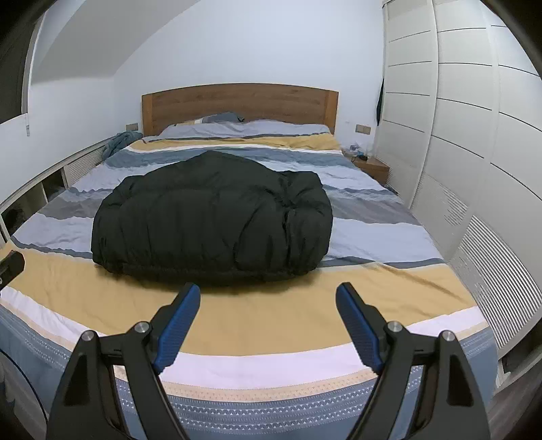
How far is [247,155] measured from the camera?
1.10m

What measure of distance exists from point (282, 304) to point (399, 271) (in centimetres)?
28.3

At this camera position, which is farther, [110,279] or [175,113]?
[175,113]

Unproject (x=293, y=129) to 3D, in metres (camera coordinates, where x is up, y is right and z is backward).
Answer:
(0.752, 0.191, -1.450)

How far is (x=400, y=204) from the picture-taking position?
2.312 ft

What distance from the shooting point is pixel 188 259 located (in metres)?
0.32

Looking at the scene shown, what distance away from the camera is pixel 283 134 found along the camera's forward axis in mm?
1414

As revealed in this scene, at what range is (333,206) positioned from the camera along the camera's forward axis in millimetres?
643

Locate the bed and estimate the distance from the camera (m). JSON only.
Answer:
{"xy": [271, 322], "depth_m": 0.304}

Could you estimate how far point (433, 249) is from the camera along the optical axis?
0.49m

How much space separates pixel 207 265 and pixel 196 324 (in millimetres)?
97

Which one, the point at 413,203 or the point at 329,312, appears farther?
the point at 413,203

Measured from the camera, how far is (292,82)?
1454mm

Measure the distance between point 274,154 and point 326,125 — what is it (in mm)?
827

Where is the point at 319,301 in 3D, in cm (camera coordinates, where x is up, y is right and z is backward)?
(-12.9, 9.0, -34.1)

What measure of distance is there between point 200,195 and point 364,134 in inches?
75.02

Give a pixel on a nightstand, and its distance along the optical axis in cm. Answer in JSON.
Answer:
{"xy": [371, 168], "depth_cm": 151.9}

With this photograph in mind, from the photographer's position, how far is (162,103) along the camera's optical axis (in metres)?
1.48

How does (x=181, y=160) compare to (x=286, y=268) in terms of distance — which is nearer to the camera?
(x=286, y=268)
